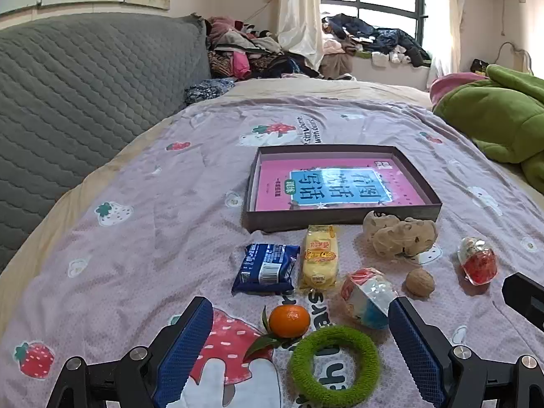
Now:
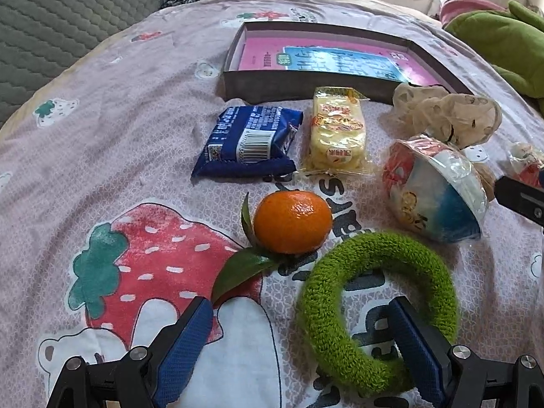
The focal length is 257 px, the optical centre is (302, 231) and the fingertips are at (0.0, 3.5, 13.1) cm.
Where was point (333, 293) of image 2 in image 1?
[305, 355]
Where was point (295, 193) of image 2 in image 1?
[290, 306]
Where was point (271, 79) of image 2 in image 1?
[280, 216]
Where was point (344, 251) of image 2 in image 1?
[313, 336]
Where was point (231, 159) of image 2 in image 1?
[255, 282]
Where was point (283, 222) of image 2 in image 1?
[283, 322]
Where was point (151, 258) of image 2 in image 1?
[210, 337]
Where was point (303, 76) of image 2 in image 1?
[302, 212]
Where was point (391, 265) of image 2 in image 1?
[340, 342]
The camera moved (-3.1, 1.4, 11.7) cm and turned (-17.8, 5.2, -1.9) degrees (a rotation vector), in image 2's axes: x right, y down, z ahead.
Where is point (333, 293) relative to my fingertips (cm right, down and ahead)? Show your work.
In image 1: (305, 355)
Lens distortion: small
With the camera's turn undone = (305, 355) rotated by (17.8, -5.2, 1.9) degrees = (280, 267)
Shift in x = 280 - 333 = -53 px
Pixels from centre = 280 - 302 = -22 px
Depth = (focal length · move right - pixels from centre · move ahead) / shift = (257 · (-3.1) - (-22) · 11.7) / (-53) = (-796.7 - (-257.4)) / (-53) = -539.3 / (-53) = 10.2 cm
Right of the camera = (x - centre x) · depth / focal length = (333 - 302) · 10.2 / 257 = 1.2 cm
Down from the camera = (y - centre y) · depth / focal length = (293 - 231) · 10.2 / 257 = 2.5 cm
From the fingertips = (right, down, depth) - fingertips = (1.2, 2.5, 10.2) - (0.0, 3.5, 13.1) = (1.2, -1.0, -2.9) cm
Between the fingers? maybe
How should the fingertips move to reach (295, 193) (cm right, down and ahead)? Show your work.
In image 1: (290, 306)
Lens distortion: too large to triangulate
Estimated depth ≈ 12.6 cm
Right of the camera = (x - centre x) · depth / focal length = (295 - 302) · 12.6 / 257 = -0.3 cm
Down from the camera = (y - centre y) · depth / focal length = (193 - 231) · 12.6 / 257 = -1.9 cm
From the fingertips = (right, down, depth) - fingertips = (-0.3, -1.9, 12.6) - (0.0, 3.5, 13.1) = (-0.3, -5.4, -0.5) cm
Between the fingers? no
